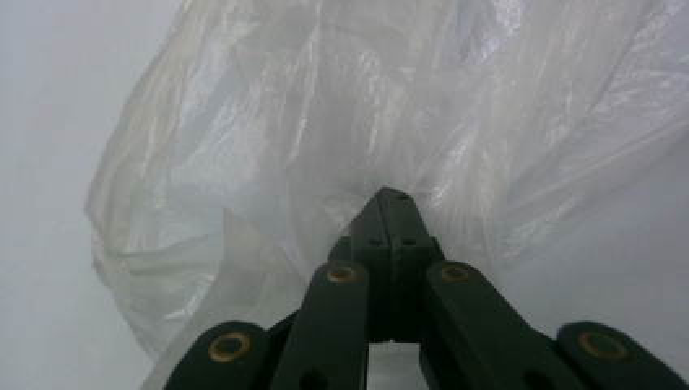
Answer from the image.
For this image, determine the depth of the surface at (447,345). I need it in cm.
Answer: 6.5 centimetres
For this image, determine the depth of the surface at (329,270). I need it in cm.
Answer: 7.4 centimetres
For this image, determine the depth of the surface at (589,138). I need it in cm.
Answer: 13.2 centimetres
